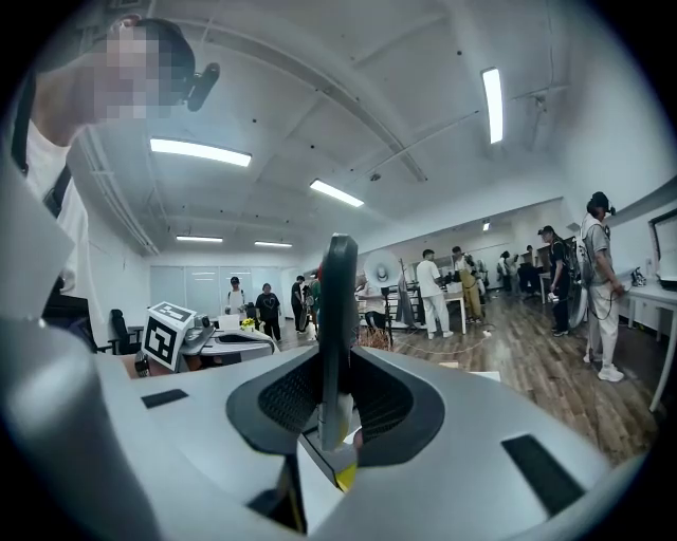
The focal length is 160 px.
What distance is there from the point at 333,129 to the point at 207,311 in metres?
5.98

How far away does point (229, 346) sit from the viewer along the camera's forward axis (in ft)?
0.64

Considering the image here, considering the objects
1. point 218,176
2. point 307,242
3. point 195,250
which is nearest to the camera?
point 218,176

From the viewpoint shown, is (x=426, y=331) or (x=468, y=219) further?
(x=426, y=331)

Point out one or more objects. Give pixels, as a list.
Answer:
- container (344, 477)

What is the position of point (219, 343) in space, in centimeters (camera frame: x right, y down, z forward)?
(-17.4, 10.9, 19.3)

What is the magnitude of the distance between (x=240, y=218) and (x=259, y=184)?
1.83 meters

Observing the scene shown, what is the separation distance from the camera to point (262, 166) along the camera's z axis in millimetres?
2710

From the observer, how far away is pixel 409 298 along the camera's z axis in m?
3.64

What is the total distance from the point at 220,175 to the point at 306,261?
180.05 inches

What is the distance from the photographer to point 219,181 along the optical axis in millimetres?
2806

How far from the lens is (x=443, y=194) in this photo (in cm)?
283.8

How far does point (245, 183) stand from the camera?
3.10 m

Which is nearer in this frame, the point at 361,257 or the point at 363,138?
the point at 363,138

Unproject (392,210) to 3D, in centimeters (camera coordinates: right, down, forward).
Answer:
(141.5, -150.9, 377.1)

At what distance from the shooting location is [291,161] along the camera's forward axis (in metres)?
2.73

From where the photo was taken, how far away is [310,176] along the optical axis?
326.8 cm

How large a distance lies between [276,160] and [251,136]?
0.70 m
